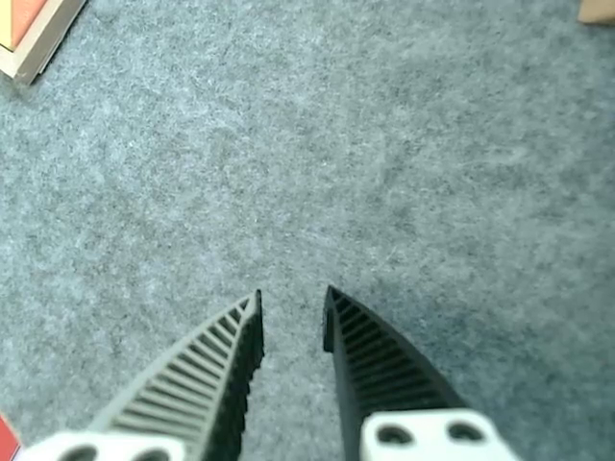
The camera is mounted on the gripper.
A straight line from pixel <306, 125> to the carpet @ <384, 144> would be 3.2 cm long.
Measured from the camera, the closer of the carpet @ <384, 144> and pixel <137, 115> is the carpet @ <384, 144>.
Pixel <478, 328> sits 13.7 cm from the camera.
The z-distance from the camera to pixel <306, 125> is 16.7 cm.
